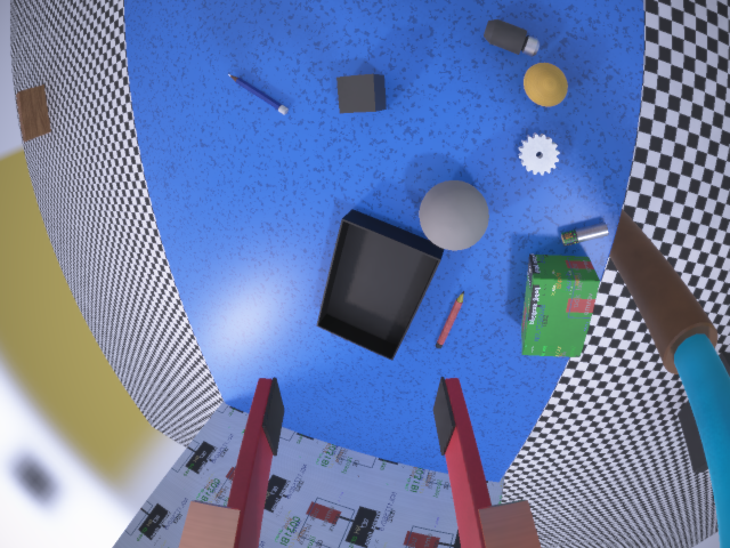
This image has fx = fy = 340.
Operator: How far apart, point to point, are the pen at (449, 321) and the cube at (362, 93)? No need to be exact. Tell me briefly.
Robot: About 275 millimeters, straight-line.
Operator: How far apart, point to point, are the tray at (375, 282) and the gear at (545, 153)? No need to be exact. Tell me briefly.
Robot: About 246 millimeters, straight-line.
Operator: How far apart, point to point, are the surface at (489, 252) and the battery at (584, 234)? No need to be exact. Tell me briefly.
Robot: About 106 millimeters, straight-line.
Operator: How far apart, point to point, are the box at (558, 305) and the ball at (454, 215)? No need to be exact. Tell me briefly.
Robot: About 141 millimeters, straight-line.
